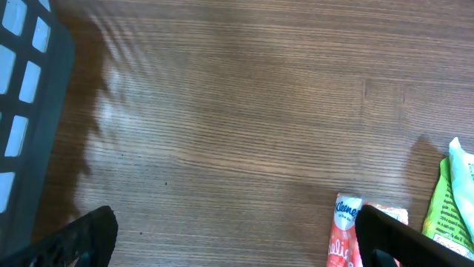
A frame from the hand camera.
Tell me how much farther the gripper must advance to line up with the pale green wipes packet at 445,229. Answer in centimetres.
about 6.7 centimetres
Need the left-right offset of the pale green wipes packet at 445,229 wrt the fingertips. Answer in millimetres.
right: 167 millimetres
